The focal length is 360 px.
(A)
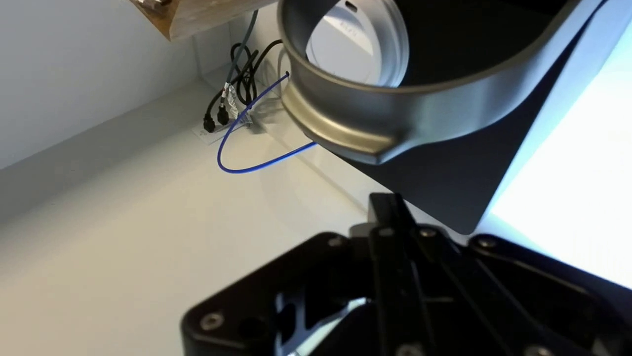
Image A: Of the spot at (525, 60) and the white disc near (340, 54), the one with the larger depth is the white disc near (340, 54).
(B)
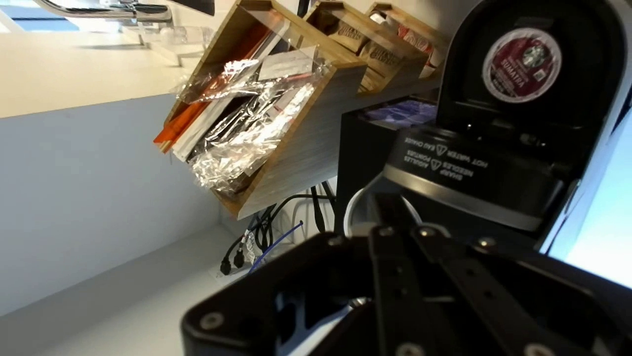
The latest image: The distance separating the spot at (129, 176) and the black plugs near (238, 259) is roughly 33.8 cm.
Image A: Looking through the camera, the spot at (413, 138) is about 14.3 cm away.
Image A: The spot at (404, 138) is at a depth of 14.3 cm.
